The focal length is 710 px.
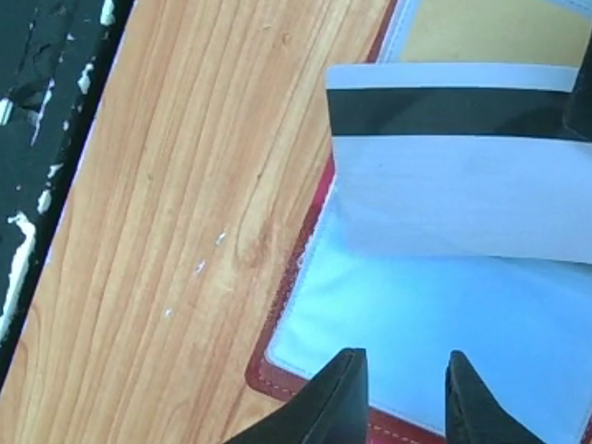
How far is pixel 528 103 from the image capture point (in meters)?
0.18

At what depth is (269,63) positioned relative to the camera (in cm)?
21.4

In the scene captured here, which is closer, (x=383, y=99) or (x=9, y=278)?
(x=383, y=99)

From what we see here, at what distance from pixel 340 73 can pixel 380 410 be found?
96 millimetres

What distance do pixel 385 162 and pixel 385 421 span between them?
2.97 inches

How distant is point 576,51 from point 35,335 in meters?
0.18

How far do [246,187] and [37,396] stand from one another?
0.09 meters

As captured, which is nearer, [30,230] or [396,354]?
[396,354]

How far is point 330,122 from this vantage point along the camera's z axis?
0.20 meters

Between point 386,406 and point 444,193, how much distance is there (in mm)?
64

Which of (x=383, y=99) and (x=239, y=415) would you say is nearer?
(x=383, y=99)

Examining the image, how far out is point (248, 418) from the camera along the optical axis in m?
0.22

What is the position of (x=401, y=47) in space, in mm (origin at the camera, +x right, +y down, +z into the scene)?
(31, -50, 207)

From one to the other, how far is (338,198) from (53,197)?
8.6 cm

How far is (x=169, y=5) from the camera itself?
21.9 centimetres

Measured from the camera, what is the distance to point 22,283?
0.757 ft

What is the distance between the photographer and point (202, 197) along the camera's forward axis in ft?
0.72

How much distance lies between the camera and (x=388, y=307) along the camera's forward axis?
0.20 m

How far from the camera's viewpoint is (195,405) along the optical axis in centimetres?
22.3

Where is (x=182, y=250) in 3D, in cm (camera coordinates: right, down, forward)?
(-3.3, 0.9, 22.1)

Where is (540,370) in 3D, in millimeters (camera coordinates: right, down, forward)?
(71, 43, 196)
